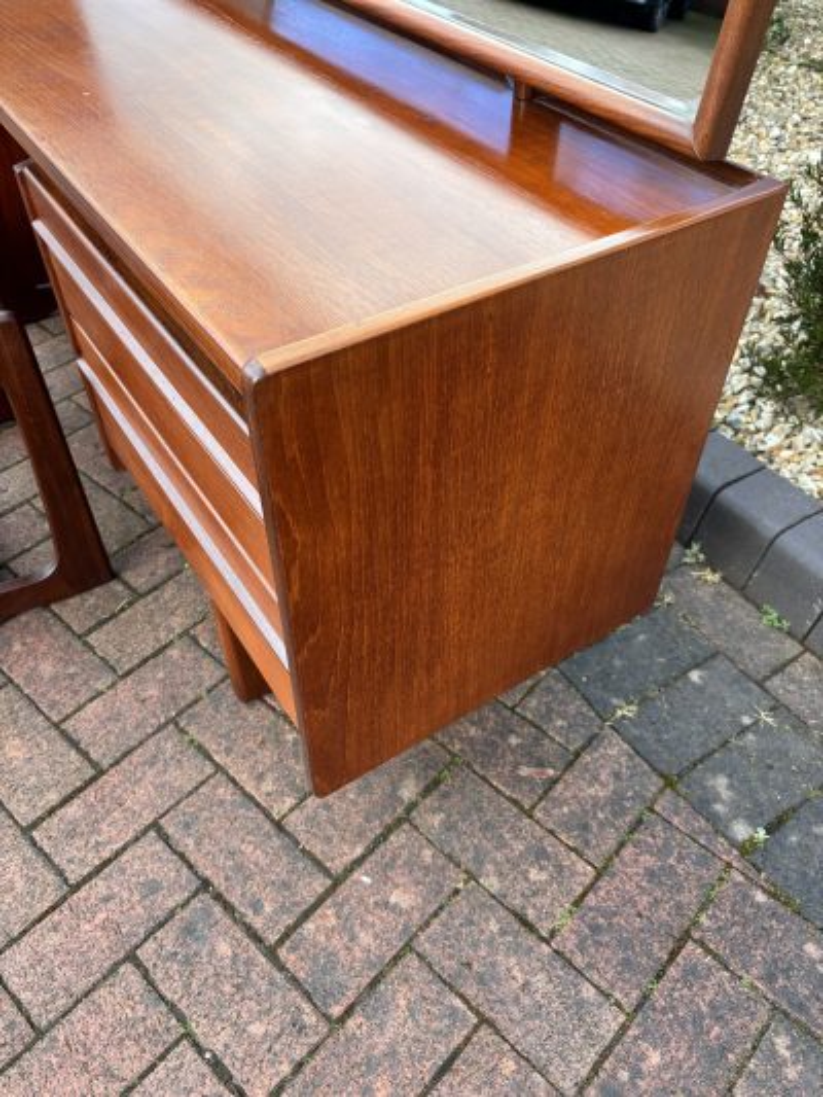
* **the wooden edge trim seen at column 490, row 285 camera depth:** 84.9 centimeters
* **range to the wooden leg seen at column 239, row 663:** 123.5 centimeters
